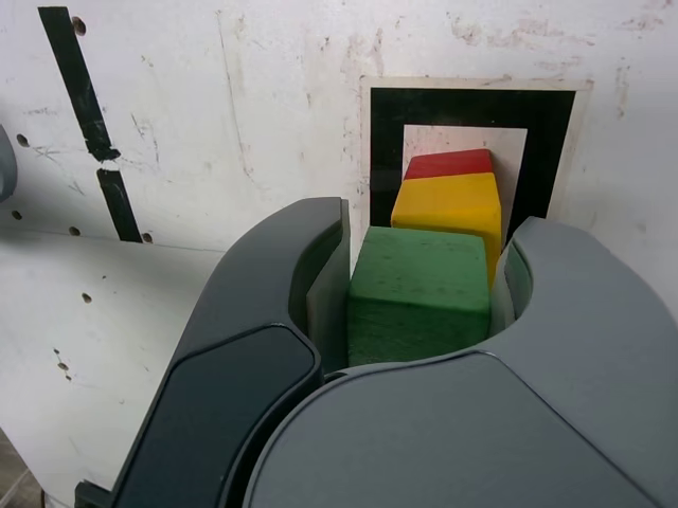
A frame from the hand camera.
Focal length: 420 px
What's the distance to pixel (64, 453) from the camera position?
The range from the camera to pixel (64, 453) is 53.9 centimeters.
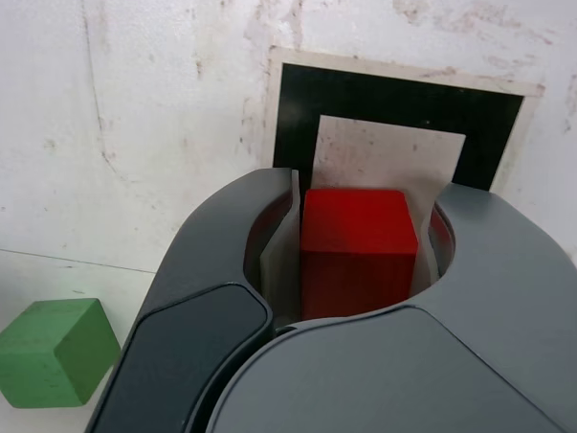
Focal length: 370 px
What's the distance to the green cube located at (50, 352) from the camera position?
The range from the camera to the green cube located at (50, 352) is 17.5 centimeters.
